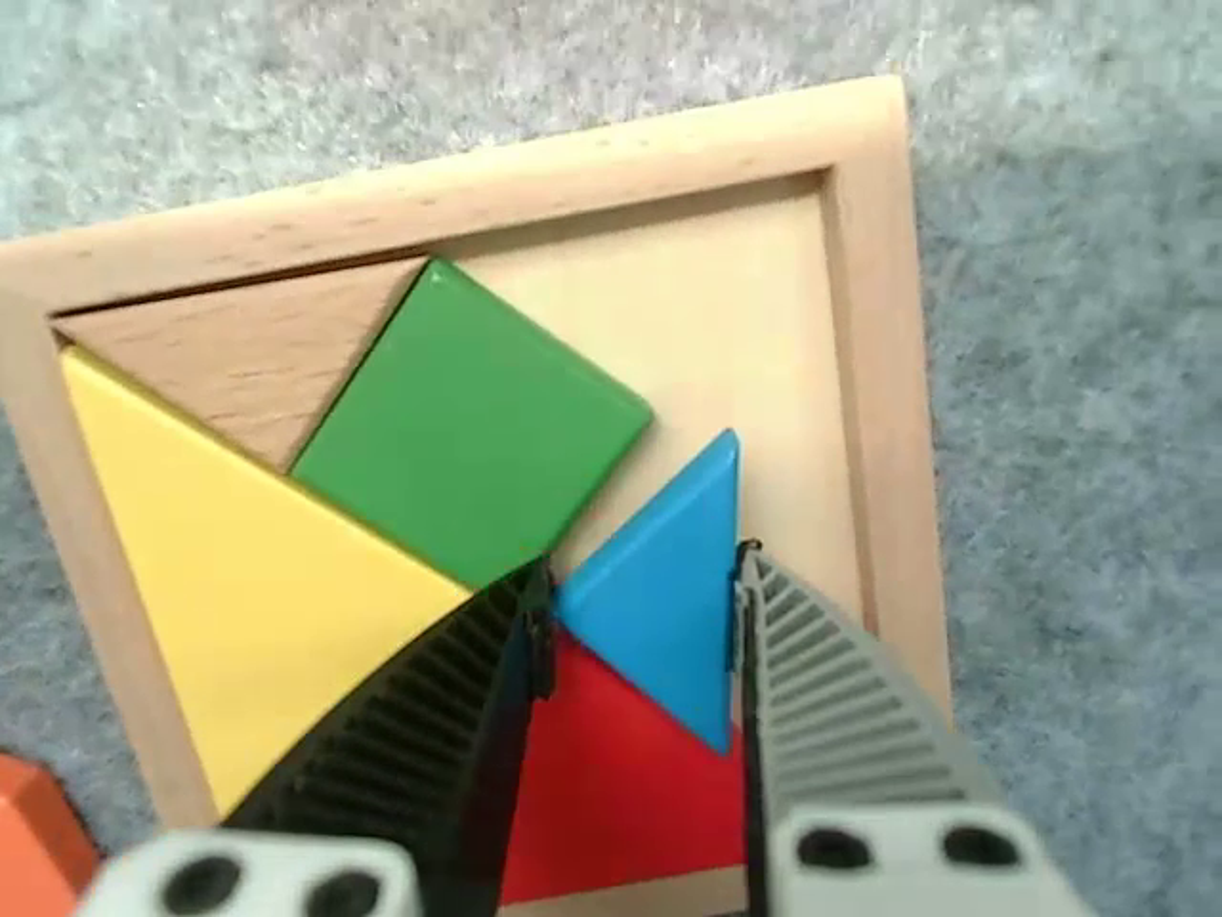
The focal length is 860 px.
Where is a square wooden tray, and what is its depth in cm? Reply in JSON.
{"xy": [869, 344], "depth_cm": 11.5}
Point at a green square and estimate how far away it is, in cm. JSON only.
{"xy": [468, 430], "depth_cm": 11.5}
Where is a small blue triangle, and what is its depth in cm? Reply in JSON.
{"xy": [669, 516], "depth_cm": 11.3}
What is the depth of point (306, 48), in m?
0.11
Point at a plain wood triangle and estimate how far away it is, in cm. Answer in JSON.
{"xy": [249, 354], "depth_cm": 11.2}
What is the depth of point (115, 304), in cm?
11.1
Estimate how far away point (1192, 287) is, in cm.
12.3
